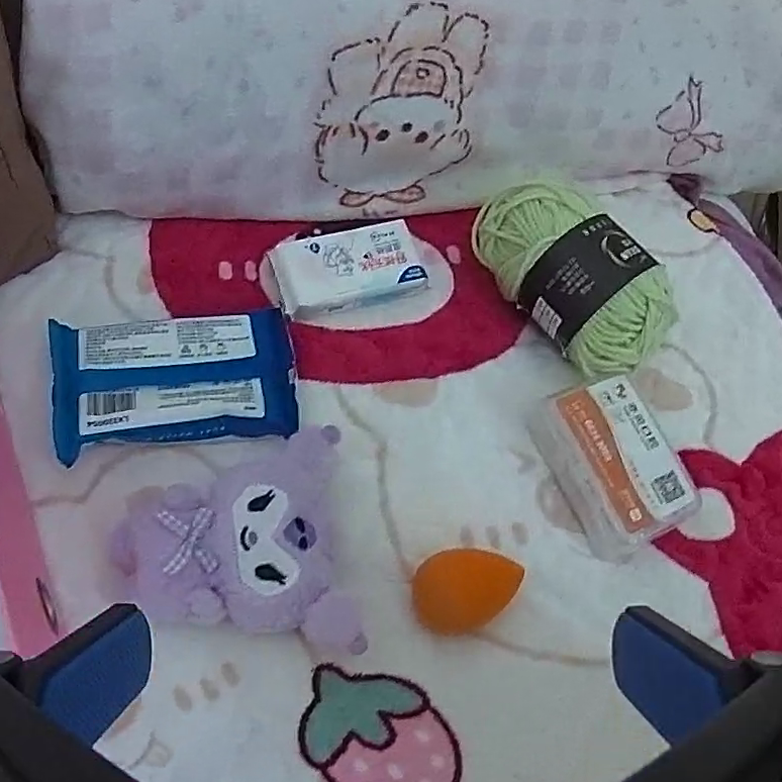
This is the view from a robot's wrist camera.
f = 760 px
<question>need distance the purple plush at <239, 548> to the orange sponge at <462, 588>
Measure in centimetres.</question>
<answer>Around 10.1 cm.</answer>
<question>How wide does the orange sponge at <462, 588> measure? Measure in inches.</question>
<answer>Maybe 2.0 in.</answer>
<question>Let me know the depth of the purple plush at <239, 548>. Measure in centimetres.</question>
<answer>Maybe 31.6 cm.</answer>
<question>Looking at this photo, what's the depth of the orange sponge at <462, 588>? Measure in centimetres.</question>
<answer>It's roughly 33.4 cm from the lens.</answer>
